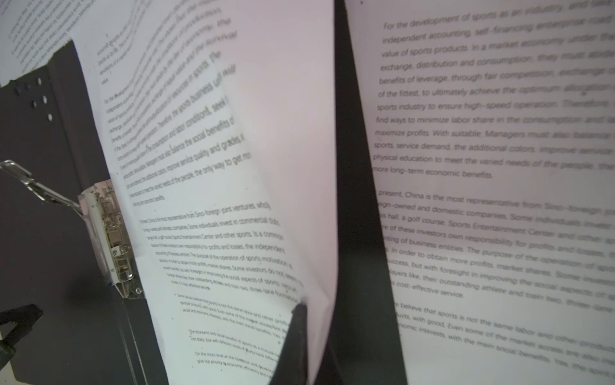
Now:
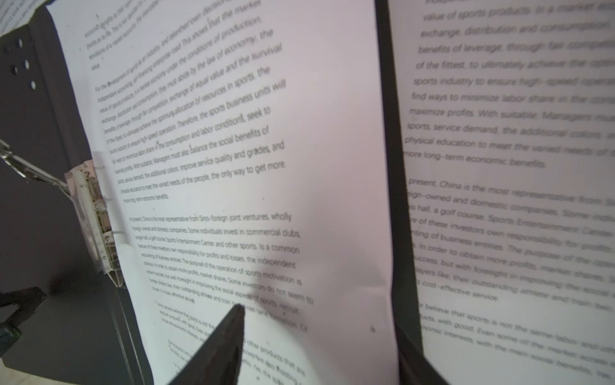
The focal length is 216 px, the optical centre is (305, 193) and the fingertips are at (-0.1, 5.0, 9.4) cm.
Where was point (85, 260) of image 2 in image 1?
[96, 273]
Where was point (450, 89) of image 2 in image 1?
[408, 114]
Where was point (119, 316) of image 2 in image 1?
[125, 326]
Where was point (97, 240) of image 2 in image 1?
[106, 255]
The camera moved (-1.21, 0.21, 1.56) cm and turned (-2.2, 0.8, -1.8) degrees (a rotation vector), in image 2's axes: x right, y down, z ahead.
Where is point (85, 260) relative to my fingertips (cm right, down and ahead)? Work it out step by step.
In image 1: (96, 273)
Lens distortion: small
Without the rotation = (96, 273) rotated by (2.2, -0.8, 1.8) degrees = (91, 258)
Parallax in x = 91 - 85 = 6 px, too small to triangulate
Estimated depth ≈ 19.1 cm
Right of the camera ≈ -19.6 cm
Down from the camera ≈ 5.6 cm
Offset = (right, down, depth) - fingertips = (-19.6, 5.6, 19.1) - (-0.1, 5.0, 9.4) = (-19.5, 0.6, 9.7) cm
Between the fingers? no
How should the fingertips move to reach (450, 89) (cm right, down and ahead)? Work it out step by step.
In image 1: (408, 114)
Lens distortion: small
Without the rotation = (408, 114) rotated by (2.2, -0.8, 1.8) degrees = (408, 108)
Parallax in x = 408 - 450 = -42 px
Pixels from centre = 408 - 305 = 103 px
Depth = (focal length × move right - pixels from centre × move ahead) / parallax = (216 × (-1.21) - 103 × 1.56) / (-42) = (-261.36 - 160.68) / (-42) = -422.04 / (-42) = 10.0 cm
Right of the camera ≈ 6.7 cm
Down from the camera ≈ -4.5 cm
Offset = (right, down, depth) - fingertips = (6.7, -4.5, 10.0) - (-0.1, 5.0, 9.4) = (6.8, -9.5, 0.6) cm
Between the fingers? no
